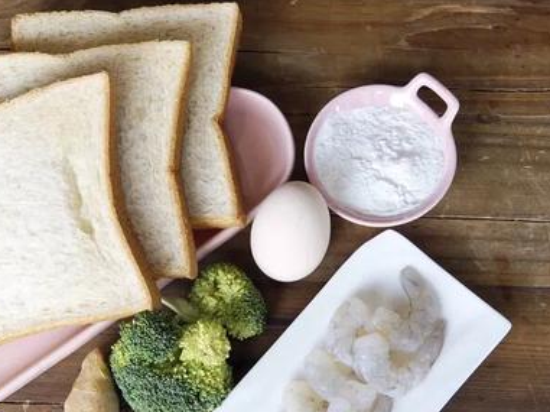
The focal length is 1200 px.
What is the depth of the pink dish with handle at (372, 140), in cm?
63.9
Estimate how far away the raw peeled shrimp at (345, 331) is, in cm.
63.6
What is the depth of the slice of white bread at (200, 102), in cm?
64.4
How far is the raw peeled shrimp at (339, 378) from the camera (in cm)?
63.0
